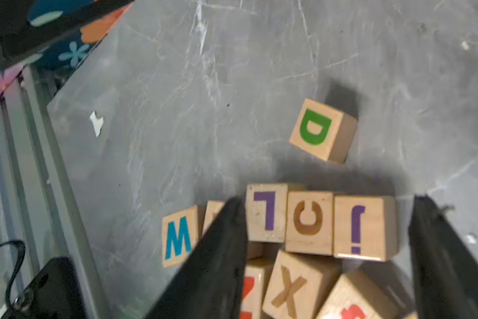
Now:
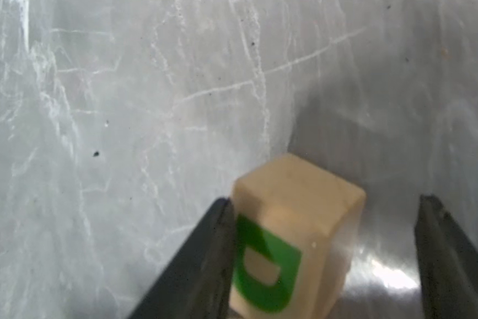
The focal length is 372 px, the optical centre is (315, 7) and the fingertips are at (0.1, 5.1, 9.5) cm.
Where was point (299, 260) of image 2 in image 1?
[330, 124]
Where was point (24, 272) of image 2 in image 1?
[174, 167]
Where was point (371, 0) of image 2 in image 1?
[369, 40]
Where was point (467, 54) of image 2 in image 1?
[405, 64]
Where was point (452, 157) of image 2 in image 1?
[395, 107]
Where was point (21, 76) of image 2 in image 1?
[194, 67]
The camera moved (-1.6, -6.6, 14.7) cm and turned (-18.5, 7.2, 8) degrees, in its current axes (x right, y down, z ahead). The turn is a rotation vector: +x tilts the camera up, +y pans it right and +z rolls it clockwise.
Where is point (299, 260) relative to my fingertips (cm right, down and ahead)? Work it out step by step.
In image 1: (330, 124)
Lens distortion: small
Without the rotation = (330, 124) rotated by (18.5, -7.2, -8) degrees = (291, 1)
Disparity in y = 1 - 260 = -259 px
Pixels from centre = 1 - 7 = -6 px
Depth = (focal length * move down - pixels from centre * move ahead) / disparity = (372 * (-6.6) - (-6) * 14.7) / (-259) = (-2455.2 - (-88.2)) / (-259) = -2367 / (-259) = 9.1 cm
Right of the camera ~ -0.4 cm
Down from the camera ~ 5.8 cm
Offset = (right, down, depth) - fingertips = (-0.4, 5.8, 9.1) - (0.1, 5.1, 9.5) = (-0.5, 0.7, -0.4) cm
Would the fingertips close on that exact spot? yes
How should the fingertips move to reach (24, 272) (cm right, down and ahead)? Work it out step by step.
In image 1: (174, 167)
Lens distortion: small
Without the rotation = (174, 167) rotated by (18.5, -7.2, -8) degrees = (148, 63)
Disparity in y = 63 - 272 = -209 px
Pixels from centre = 63 - 7 = 56 px
Depth = (focal length * move down - pixels from centre * move ahead) / disparity = (372 * (-6.6) - 56 * 14.7) / (-209) = (-2455.2 - 823.2) / (-209) = -3278.4 / (-209) = 15.7 cm
Right of the camera ~ -12.4 cm
Down from the camera ~ 10.5 cm
Offset = (right, down, depth) - fingertips = (-12.4, 10.5, 15.7) - (0.1, 5.1, 9.5) = (-12.5, 5.4, 6.2) cm
Would the fingertips close on that exact spot? no
